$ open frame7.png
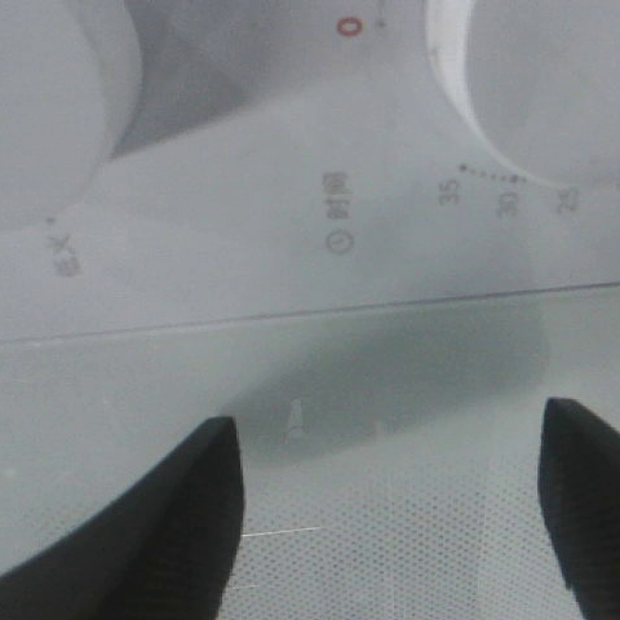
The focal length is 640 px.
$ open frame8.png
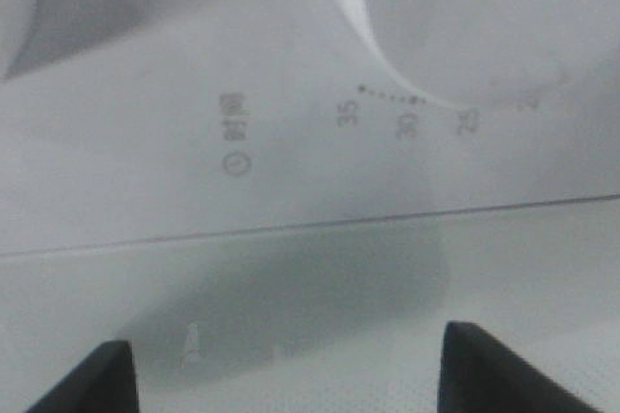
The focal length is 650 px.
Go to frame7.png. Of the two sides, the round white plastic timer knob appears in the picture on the right.
